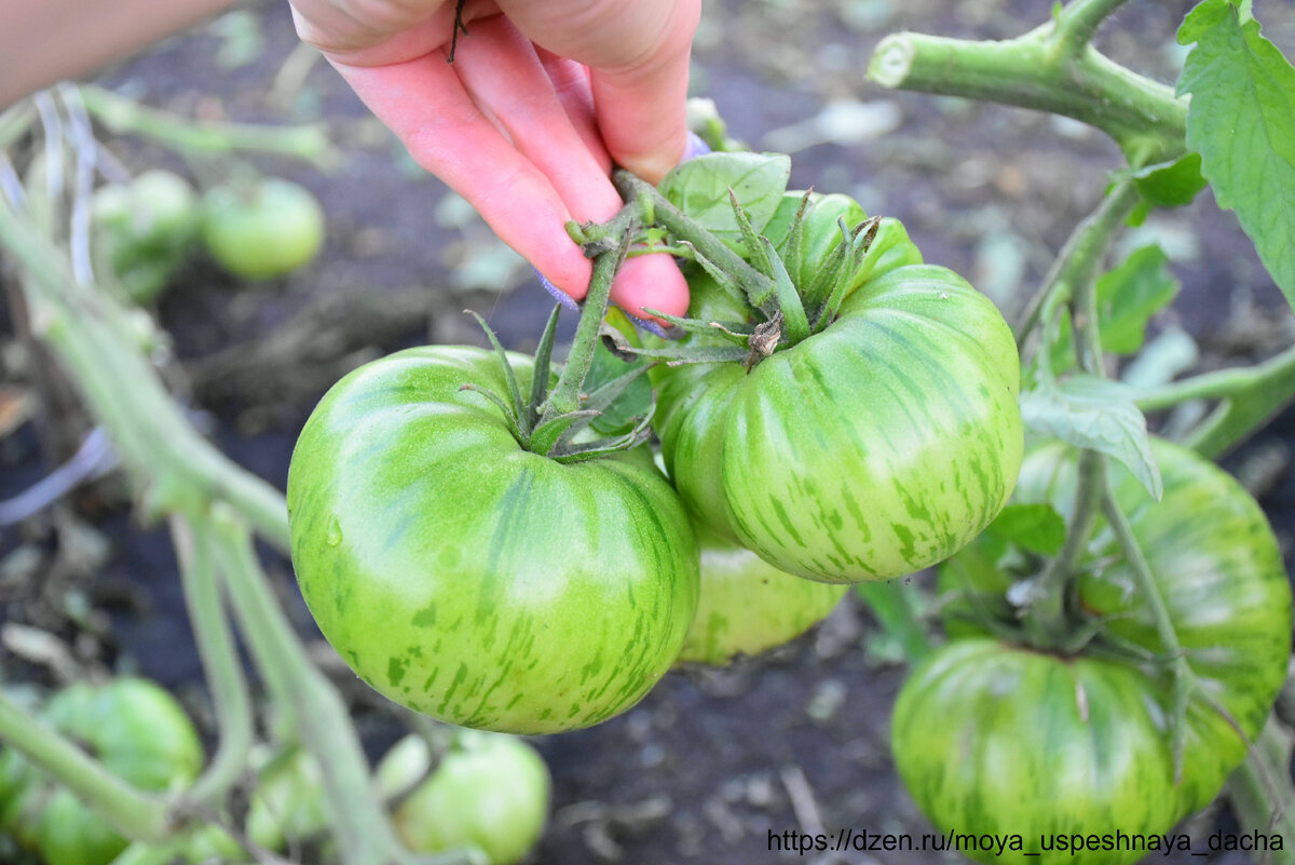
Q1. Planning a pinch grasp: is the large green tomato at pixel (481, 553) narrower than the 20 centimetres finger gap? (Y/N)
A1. Y

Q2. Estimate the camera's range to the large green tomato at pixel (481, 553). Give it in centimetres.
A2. ~31.6 centimetres

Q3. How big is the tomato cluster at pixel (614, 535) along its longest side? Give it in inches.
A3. ~6.0 inches

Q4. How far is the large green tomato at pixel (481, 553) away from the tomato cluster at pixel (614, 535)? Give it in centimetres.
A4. ~2.8 centimetres

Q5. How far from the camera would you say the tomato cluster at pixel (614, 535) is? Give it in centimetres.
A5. ~32.5 centimetres

